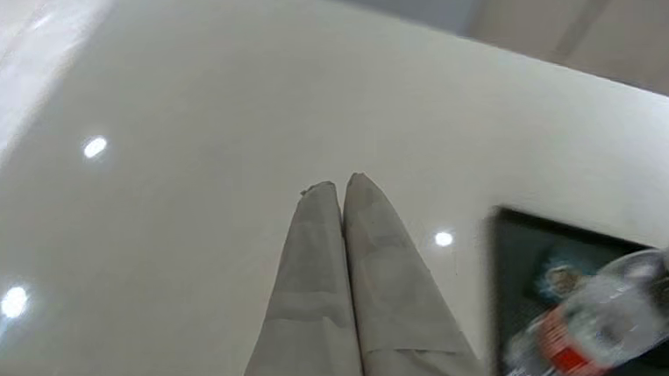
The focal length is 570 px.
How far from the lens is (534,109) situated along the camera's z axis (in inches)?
29.67

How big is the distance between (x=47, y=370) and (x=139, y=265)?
115 millimetres

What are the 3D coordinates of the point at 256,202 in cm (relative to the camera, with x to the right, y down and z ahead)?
(-7.8, 1.5, 55.8)

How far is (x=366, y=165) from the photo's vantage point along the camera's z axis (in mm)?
624

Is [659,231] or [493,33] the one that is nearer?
[659,231]

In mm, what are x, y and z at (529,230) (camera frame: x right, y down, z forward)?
(206, 47, 617)

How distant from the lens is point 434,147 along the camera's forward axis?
0.669 meters

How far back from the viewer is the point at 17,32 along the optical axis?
177.5 cm

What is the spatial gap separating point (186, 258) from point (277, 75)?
276 millimetres

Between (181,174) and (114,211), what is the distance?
0.078 metres

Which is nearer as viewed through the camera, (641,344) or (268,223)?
(641,344)

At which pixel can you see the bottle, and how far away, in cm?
(602, 319), 41.2 cm

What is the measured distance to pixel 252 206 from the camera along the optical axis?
0.553 m

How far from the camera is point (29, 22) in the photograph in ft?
5.960

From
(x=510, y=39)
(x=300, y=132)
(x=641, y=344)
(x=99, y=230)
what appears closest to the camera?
(x=641, y=344)

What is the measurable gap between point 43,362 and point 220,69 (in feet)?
1.259

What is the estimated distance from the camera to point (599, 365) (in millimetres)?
424

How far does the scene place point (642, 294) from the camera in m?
0.390
